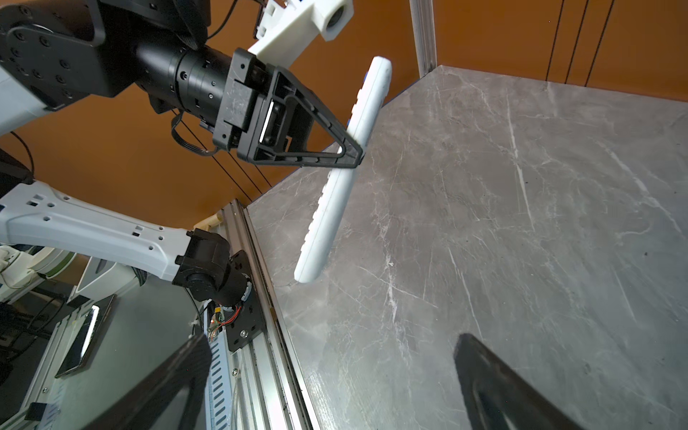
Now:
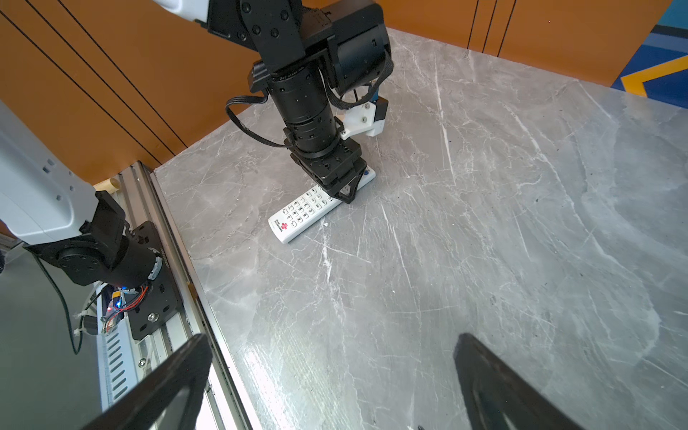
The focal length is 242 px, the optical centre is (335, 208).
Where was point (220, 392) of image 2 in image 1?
[294, 412]
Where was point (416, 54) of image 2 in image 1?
[485, 91]
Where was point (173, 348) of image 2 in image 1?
[258, 364]
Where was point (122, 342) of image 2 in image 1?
[220, 351]
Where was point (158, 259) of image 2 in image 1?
[249, 284]
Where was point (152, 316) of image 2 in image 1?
[243, 333]
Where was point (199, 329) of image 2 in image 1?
[278, 350]
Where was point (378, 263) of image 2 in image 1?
[445, 309]
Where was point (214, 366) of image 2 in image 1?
[289, 386]
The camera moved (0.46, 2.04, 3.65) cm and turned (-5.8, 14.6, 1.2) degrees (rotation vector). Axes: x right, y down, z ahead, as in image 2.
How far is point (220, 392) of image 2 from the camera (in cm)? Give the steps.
Match in image 1: (294, 412)
Lens distortion: small, but non-square pixels can throw off triangulation
Depth ≈ 28.5 cm
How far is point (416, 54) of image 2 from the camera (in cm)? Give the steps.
Match in image 1: (485, 91)
Lens distortion: small, but non-square pixels can throw off triangulation
Depth ≈ 58.1 cm
